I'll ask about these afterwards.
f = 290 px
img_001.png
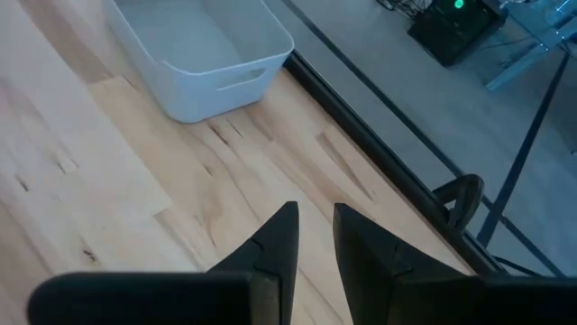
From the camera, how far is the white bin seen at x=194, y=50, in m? Maybe 0.368 meters.
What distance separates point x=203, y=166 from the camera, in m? Somewhere near 0.296 meters.
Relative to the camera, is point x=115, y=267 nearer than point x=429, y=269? No
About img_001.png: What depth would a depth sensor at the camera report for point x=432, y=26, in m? That's 2.597 meters.
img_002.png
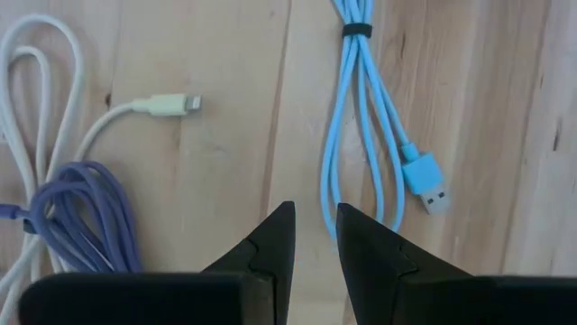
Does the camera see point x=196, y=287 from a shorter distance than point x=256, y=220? Yes
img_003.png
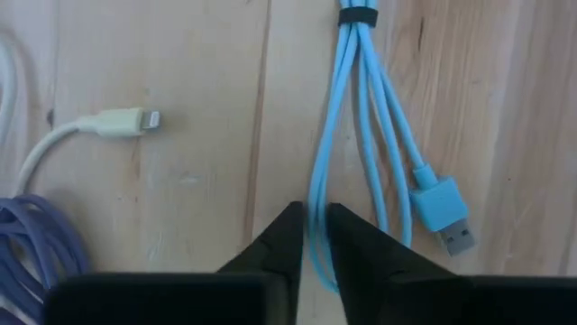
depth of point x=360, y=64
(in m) Depth: 0.103 meters.
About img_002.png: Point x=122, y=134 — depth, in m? It's about 0.134 meters away.
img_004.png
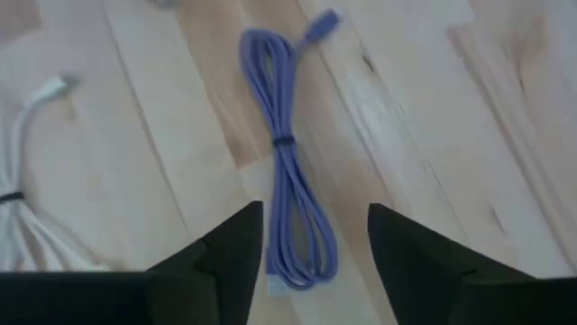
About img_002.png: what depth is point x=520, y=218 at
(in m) About 0.145 meters from the camera.
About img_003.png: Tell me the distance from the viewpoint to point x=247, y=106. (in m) 0.106 meters.
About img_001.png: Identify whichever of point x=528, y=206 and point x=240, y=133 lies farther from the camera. I'd go with point x=528, y=206.
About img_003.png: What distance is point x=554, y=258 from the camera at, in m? Depth: 0.111 meters.
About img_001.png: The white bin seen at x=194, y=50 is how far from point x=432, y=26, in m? About 2.839 meters apart.
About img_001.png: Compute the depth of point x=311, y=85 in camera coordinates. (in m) Approximately 0.397 meters.
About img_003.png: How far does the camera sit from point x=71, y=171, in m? The camera is 0.108 meters from point x=71, y=171.
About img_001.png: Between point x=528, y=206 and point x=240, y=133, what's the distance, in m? Best guess: 2.354 meters.
